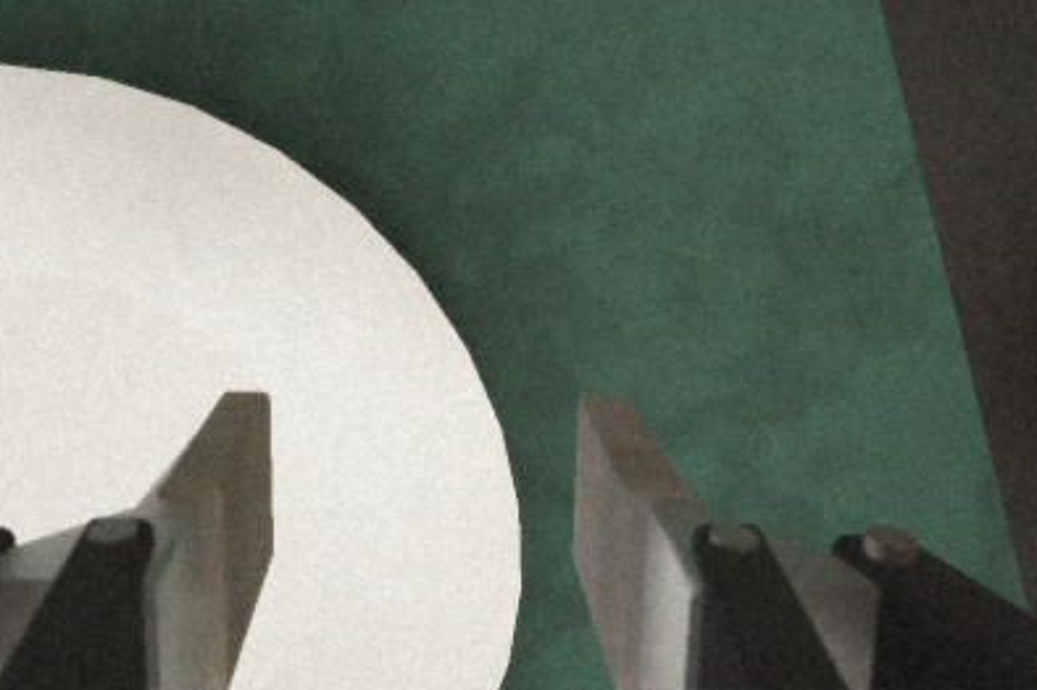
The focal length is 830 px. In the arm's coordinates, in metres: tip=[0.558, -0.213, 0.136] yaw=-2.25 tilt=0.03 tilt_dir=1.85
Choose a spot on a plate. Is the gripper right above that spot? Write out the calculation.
Plate: at (53, 388)
Where the gripper would land: (430, 339)
Gap right in the picture ≈ -0.093 m
Gap up in the picture ≈ -0.017 m
Picture right, in the arm's axes = (cos(yaw), sin(yaw)) = (cos(-2.25), sin(-2.25)) = (-0.628, -0.778)
Picture up, in the arm's axes = (-sin(yaw), cos(yaw)) = (0.778, -0.628)
Move = gap right * picture right + gap up * picture up = -0.093 * (-0.628, -0.778) + (-0.017) * (0.778, -0.628) = (0.045, 0.083) m
Goal = tip + move = (0.558, -0.213) + (0.045, 0.083) = (0.603, -0.130) m
Length of the move = sqrt(0.045^2 + 0.083^2) = 0.094 m
Lined up (within 0.02 m)? 0.094 >= 0.02, so no
